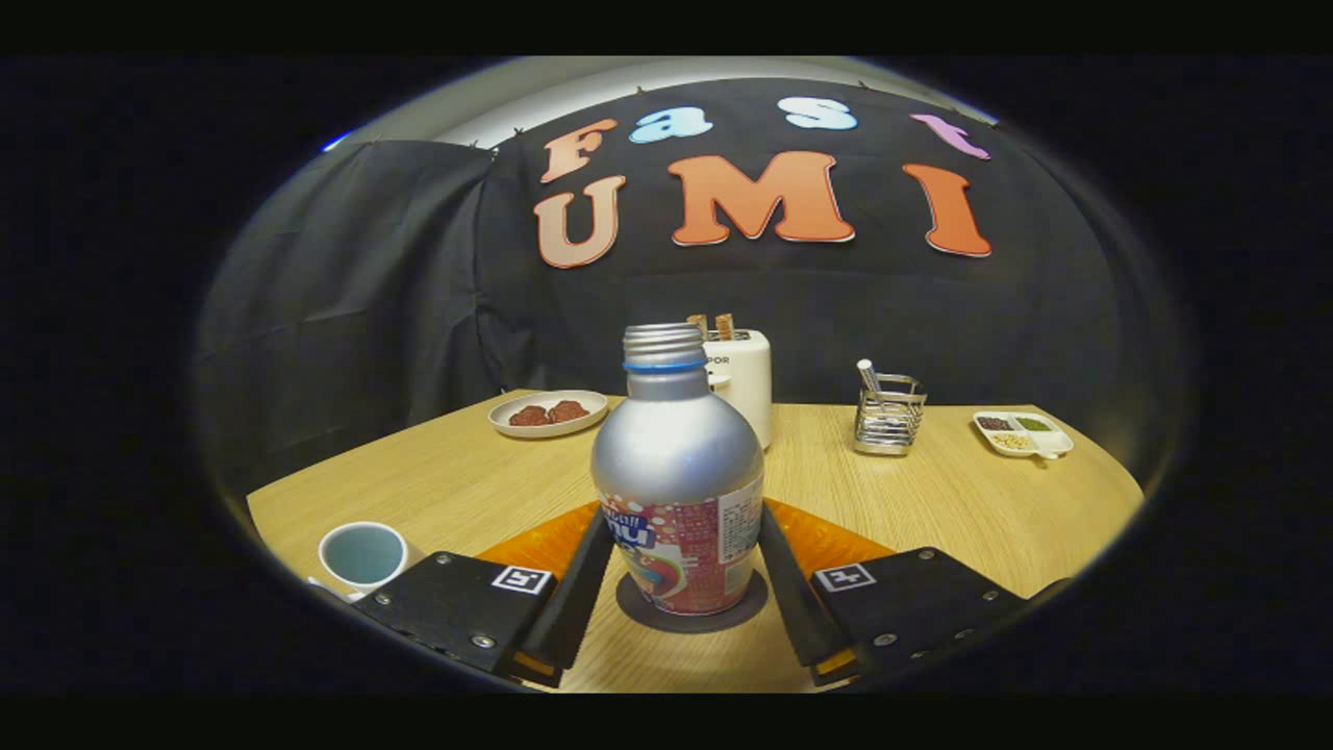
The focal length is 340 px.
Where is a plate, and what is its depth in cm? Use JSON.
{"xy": [589, 399], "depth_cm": 61.5}
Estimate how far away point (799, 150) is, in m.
0.482
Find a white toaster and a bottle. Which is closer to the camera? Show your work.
White toaster: at (737, 355), depth ≈ 37.7 cm
Bottle: at (678, 454), depth ≈ 10.0 cm
Compare the depths: 10.0 < 37.7
Closer to the camera: bottle
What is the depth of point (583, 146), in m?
0.644
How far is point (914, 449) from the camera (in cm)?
35.7
